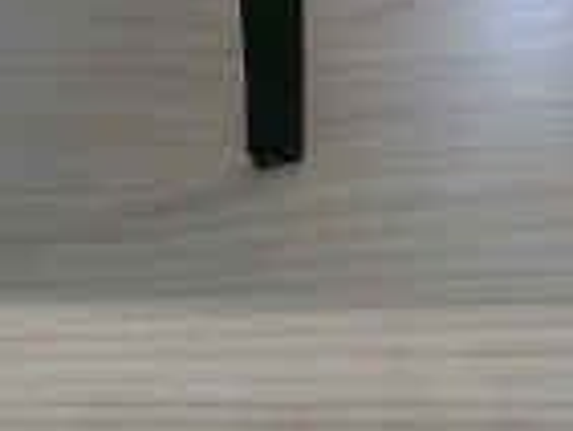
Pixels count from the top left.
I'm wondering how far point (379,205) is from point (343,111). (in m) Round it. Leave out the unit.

0.04

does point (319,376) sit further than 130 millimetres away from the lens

Yep.

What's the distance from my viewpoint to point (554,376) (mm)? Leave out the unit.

178

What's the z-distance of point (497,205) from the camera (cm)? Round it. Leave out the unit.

22

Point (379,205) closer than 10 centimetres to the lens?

Nope.

